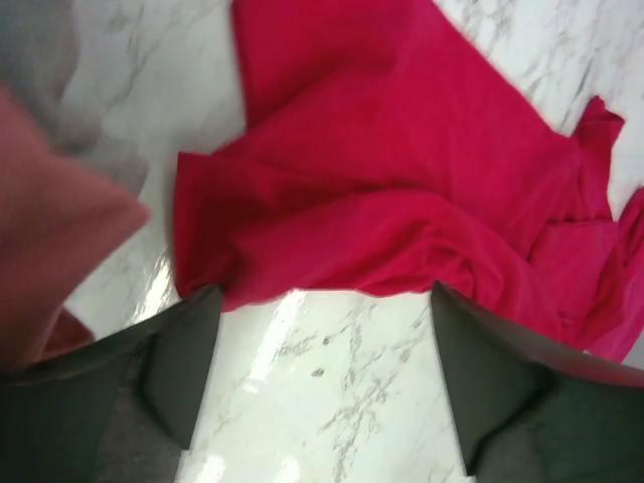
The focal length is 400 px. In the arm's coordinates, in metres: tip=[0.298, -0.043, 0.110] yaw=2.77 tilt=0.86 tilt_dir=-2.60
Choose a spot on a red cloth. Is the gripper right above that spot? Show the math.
Red cloth: pixel (392, 168)
Where the gripper would land: (246, 253)
Gap right in the image ≈ 0.117 m
Gap up in the image ≈ 0.039 m
Image right, in the arm's axes = (cos(yaw), sin(yaw)) = (cos(2.77), sin(2.77)) = (-0.932, 0.363)
Image up, in the arm's axes = (-sin(yaw), cos(yaw)) = (-0.363, -0.932)
Move = gap right × image right + gap up × image up = 0.117 × (-0.932, 0.363) + 0.039 × (-0.363, -0.932) = (-0.123, 0.006) m
Goal = tip + move = (0.298, -0.043) + (-0.123, 0.006) = (0.175, -0.037) m
Length of the move = √((-0.123)² + 0.006²) = 0.123 m
Lined up (within 0.02 m)? 0.123 ≥ 0.02, so no
